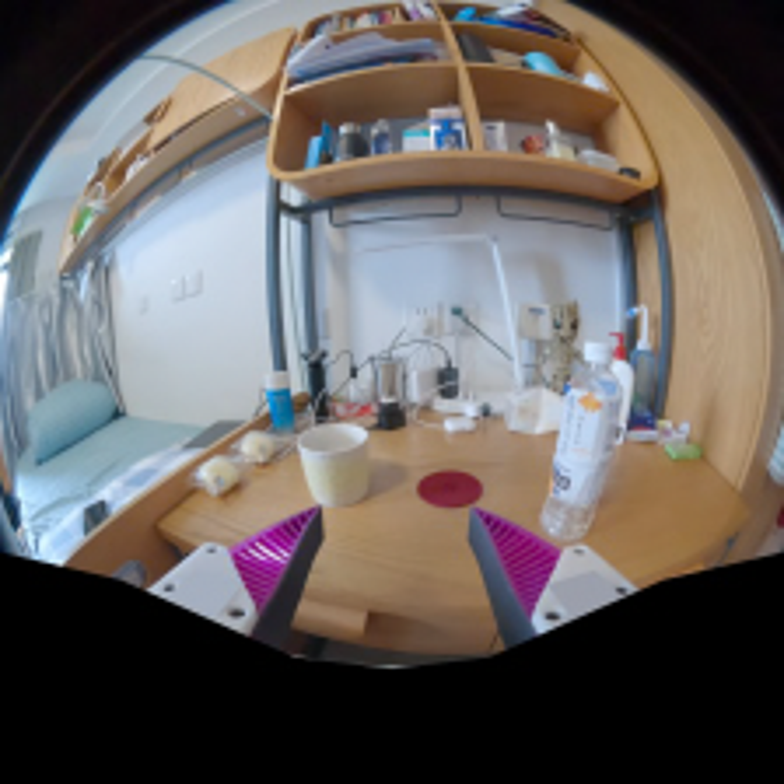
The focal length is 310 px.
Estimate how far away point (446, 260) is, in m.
0.691
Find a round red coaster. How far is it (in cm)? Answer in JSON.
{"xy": [449, 488], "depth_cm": 39.3}
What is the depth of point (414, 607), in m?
0.215
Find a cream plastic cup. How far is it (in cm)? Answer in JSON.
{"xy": [334, 463], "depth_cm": 34.2}
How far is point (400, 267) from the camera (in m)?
0.718
